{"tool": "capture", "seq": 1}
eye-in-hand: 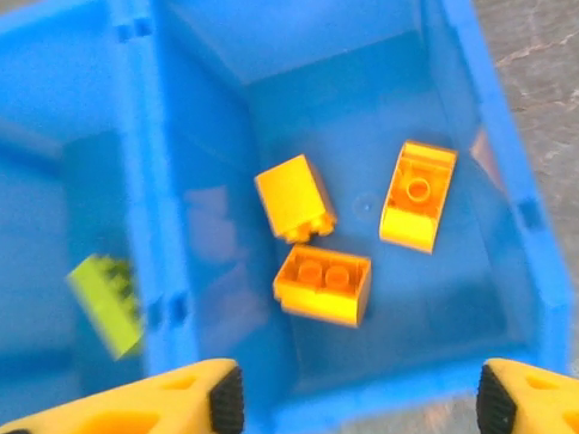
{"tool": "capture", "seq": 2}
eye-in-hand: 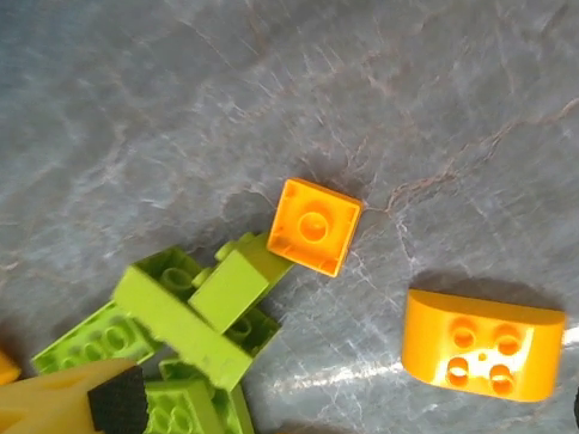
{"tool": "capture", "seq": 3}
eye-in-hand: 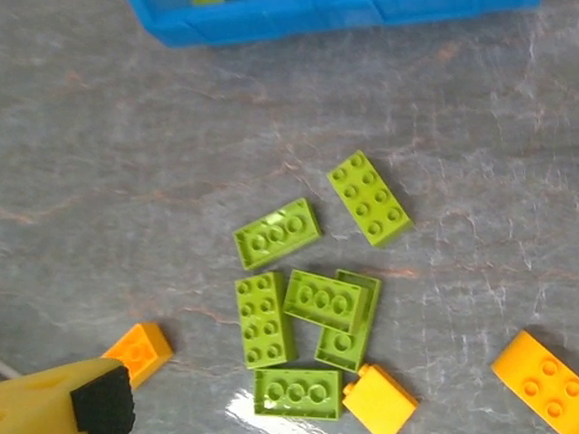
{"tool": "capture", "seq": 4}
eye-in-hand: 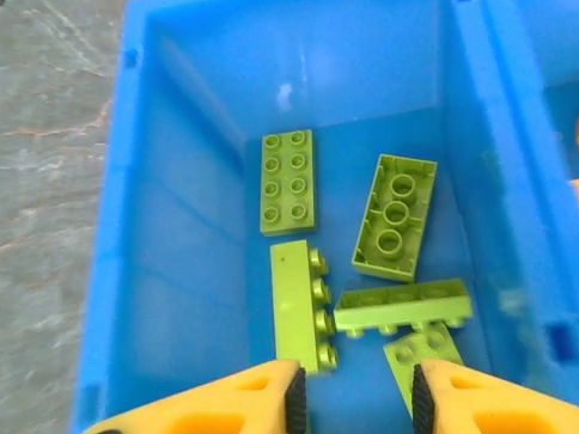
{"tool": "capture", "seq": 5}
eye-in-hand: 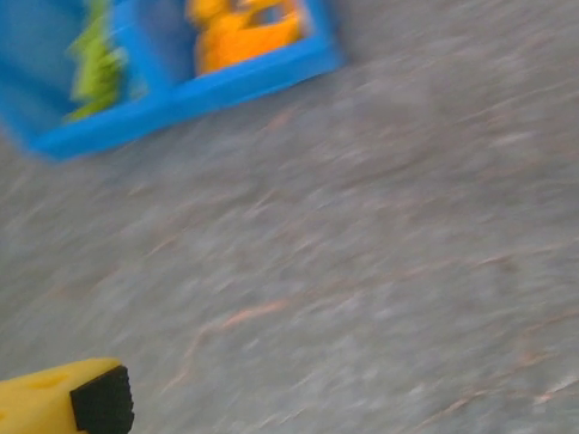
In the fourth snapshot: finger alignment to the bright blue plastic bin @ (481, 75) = 4.3 cm to the right; 4.1 cm up
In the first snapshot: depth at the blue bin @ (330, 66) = 32.0 cm
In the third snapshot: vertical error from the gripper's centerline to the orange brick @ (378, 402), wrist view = 17.3 cm down
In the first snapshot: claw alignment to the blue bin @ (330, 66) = 2.0 cm to the left; 1.7 cm up
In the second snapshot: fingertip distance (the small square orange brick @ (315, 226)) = 10.1 cm
